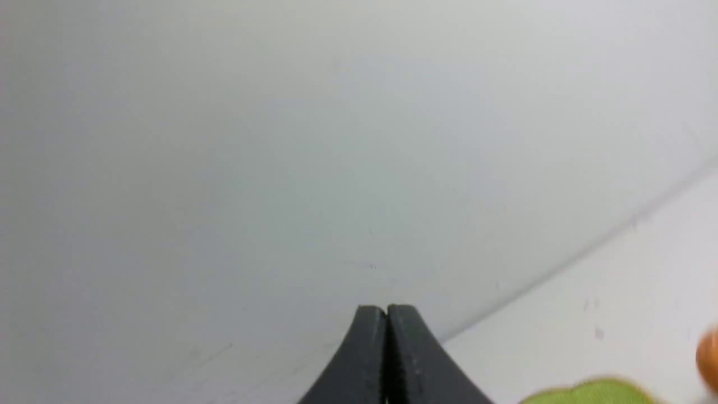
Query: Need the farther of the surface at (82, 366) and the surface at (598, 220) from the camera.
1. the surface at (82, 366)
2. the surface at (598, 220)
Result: 2. the surface at (598, 220)
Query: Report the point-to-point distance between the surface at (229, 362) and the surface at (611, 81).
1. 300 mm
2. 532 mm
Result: 2. 532 mm
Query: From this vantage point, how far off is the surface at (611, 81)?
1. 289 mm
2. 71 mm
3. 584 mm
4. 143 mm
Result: 3. 584 mm
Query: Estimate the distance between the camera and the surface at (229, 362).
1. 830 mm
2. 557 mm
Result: 2. 557 mm
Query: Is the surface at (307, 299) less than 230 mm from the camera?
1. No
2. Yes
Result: 1. No
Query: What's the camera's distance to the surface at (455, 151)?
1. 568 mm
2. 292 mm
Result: 1. 568 mm
